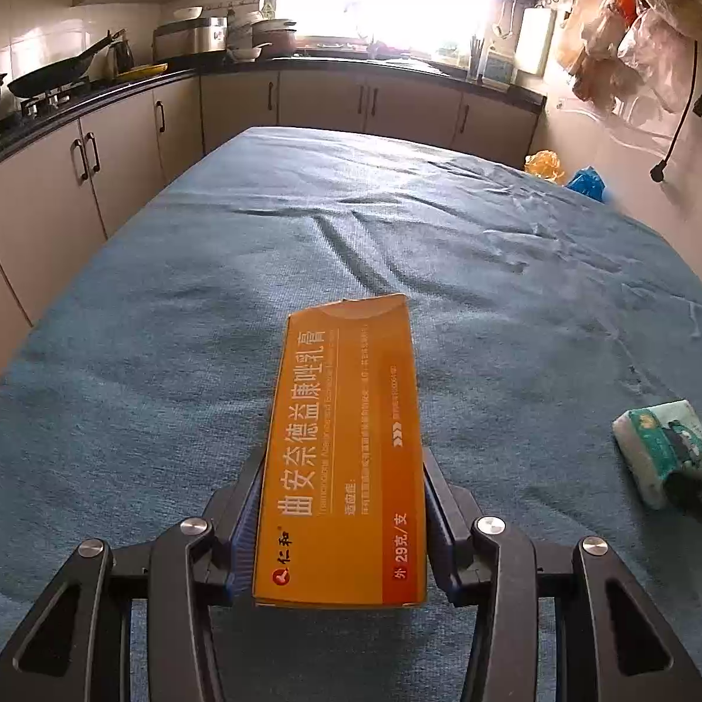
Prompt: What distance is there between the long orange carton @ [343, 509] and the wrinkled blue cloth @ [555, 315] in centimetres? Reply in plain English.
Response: Roughly 19.3 cm in a straight line.

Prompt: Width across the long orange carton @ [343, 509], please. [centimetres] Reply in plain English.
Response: Something like 4.2 cm.

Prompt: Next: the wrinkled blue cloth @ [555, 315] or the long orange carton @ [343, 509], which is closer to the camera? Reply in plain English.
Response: Looks like the long orange carton.

